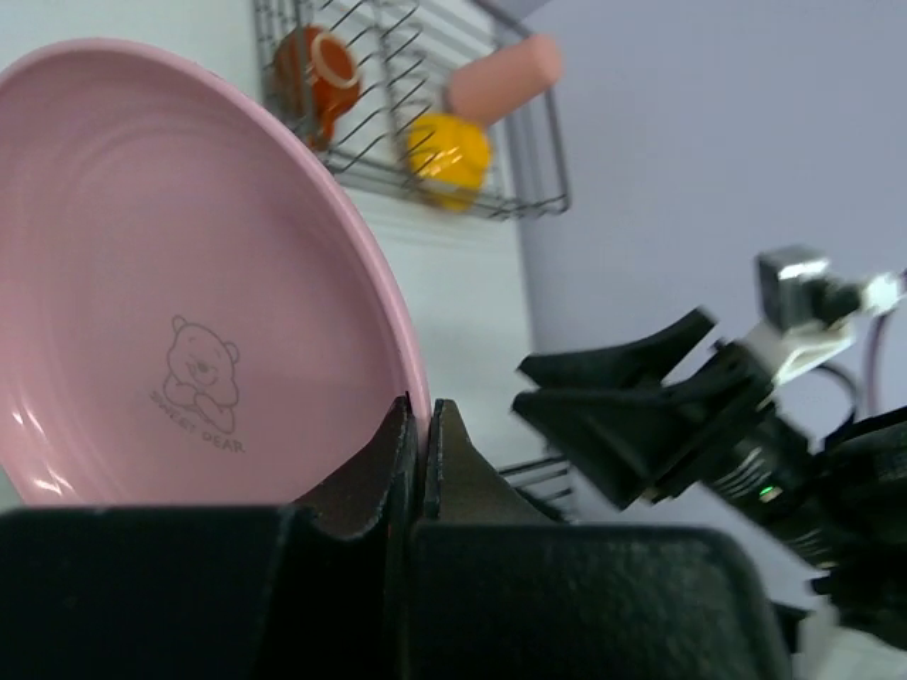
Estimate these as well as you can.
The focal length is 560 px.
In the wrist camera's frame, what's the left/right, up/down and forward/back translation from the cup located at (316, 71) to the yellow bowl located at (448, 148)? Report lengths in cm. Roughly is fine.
right: 11; down: 1; forward: 16
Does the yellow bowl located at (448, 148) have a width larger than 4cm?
yep
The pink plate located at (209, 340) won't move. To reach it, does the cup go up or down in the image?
down
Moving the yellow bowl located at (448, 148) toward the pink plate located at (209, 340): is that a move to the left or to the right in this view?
left
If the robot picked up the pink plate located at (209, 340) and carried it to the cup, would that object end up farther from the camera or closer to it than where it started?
farther
